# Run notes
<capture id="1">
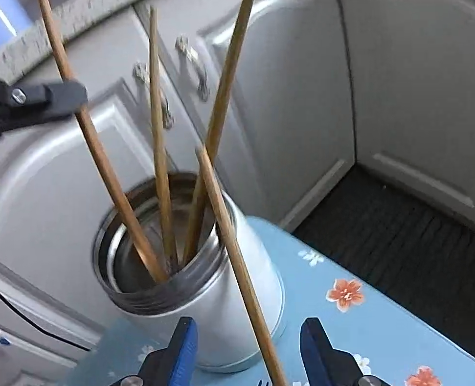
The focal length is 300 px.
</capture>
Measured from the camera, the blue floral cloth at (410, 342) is 7.0 in away.
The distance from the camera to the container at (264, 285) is 6.9 in.
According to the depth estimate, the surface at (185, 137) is 18.1 in from the camera.
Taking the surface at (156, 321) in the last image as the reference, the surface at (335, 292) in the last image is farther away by 3.5 in.
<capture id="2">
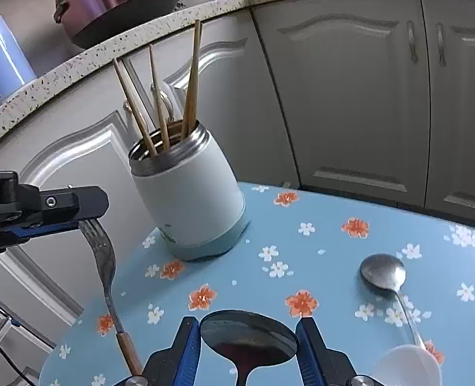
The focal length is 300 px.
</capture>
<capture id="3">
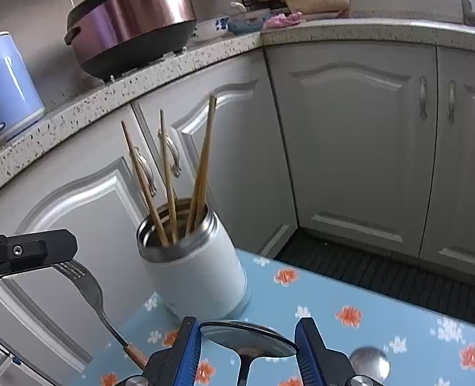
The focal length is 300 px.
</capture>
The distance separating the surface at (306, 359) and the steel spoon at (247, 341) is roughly 1.0 in.
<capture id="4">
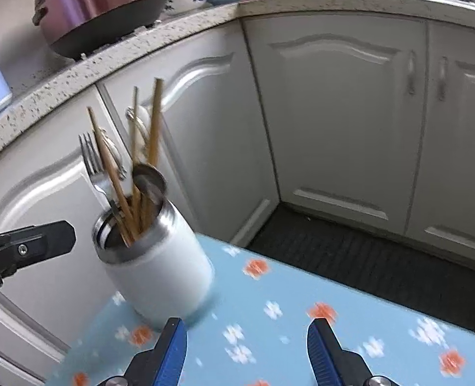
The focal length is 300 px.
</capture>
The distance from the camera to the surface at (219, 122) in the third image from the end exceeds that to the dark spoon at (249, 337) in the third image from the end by 24.6 in.
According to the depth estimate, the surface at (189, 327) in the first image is 4.1 in from the camera.
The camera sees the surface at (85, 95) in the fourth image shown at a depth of 17.4 in.
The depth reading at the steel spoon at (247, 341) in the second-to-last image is 4.2 in.
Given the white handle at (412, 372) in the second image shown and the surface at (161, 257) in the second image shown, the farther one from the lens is the surface at (161, 257) in the second image shown.
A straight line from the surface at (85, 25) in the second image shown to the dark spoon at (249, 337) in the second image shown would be 30.0 in long.
